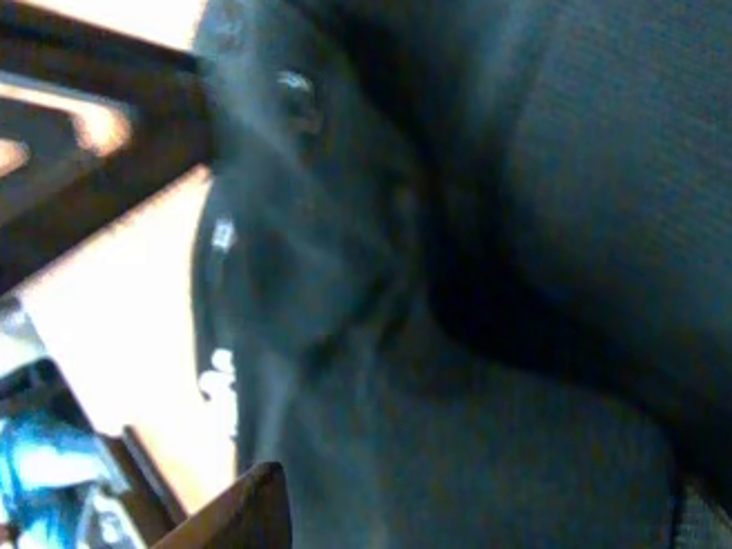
**Question:** distance pixel <61, 442> and pixel <398, 14>
Measure in millimetres.
**Answer:** Around 2146 mm.

**Question:** distance pixel <704, 166> and pixel <567, 523>
Measure in millimetres.
**Answer:** Around 55 mm.

**Question:** distance pixel <219, 159> and pixel <460, 367>
Measure in millimetres.
**Answer:** Around 47 mm.

**Question:** what is distance of pixel <704, 166> to the camera
Measure in millimetres.
**Answer:** Close to 72 mm.

**Question:** From this vantage point, how far off is pixel <398, 14>? Measure in millimetres.
**Answer:** It's about 108 mm away.

